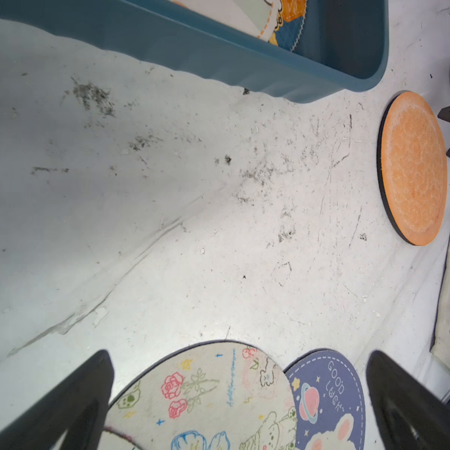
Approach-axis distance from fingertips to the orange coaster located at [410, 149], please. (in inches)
approximately 12.4in

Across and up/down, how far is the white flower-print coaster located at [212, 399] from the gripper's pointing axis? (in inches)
left by 1.0in; down by 4.4in

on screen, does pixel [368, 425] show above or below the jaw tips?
below

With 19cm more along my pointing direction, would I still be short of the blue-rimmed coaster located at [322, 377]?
no

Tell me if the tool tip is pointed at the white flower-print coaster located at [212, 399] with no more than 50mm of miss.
no

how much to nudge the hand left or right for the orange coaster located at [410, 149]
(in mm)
right by 246mm

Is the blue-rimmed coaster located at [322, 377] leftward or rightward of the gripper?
right

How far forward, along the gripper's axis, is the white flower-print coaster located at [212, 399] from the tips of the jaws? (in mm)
approximately 53mm

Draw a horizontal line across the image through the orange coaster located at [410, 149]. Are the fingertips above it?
no

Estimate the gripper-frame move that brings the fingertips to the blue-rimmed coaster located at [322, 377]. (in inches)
right by 3.2in; down by 6.4in; forward by 4.0in

